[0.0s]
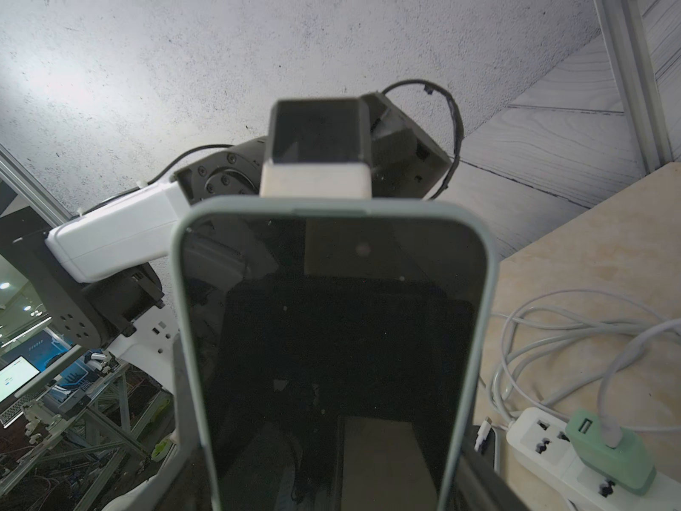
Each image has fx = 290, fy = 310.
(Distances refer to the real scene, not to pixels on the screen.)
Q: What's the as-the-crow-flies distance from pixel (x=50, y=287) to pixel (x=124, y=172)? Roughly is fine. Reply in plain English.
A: The vector from pixel (x=50, y=287) to pixel (x=124, y=172) has a length of 42 cm.
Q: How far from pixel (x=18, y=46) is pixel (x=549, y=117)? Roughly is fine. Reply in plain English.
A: Taking depth into account, pixel (x=549, y=117) and pixel (x=18, y=46) are 95 cm apart.
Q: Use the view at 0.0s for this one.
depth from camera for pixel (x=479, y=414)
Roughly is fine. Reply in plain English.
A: The z-distance from the camera to pixel (x=479, y=414) is 36 cm.
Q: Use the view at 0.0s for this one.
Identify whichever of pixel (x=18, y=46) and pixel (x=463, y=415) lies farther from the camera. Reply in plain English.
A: Comparing how far pixel (x=18, y=46) and pixel (x=463, y=415) are from the camera, the farther is pixel (x=18, y=46).
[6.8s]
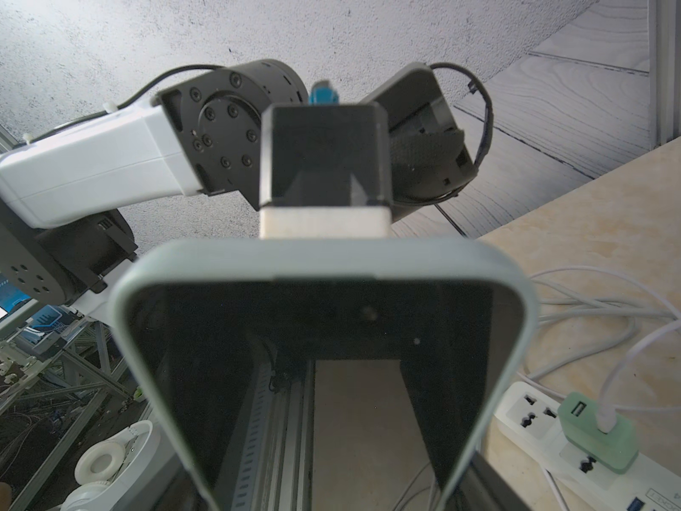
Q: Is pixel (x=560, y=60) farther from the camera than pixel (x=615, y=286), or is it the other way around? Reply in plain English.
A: When pixel (x=560, y=60) and pixel (x=615, y=286) are compared by camera distance, the farther is pixel (x=560, y=60).
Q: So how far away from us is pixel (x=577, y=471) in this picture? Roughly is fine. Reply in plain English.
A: From the viewpoint of this photo, pixel (x=577, y=471) is 23 cm away.
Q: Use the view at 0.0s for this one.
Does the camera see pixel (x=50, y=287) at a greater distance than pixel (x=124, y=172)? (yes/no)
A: No
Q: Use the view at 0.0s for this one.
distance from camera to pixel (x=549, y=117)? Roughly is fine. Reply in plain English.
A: Pixel (x=549, y=117) appears at a camera distance of 54 cm.
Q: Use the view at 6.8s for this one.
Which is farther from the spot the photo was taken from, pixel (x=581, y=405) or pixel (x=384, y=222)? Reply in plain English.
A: Of pixel (x=581, y=405) and pixel (x=384, y=222), the one with the larger depth is pixel (x=581, y=405).
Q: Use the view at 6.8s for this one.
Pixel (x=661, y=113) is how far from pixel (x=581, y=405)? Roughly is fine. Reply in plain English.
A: The estimated distance from pixel (x=661, y=113) to pixel (x=581, y=405) is 54 cm.
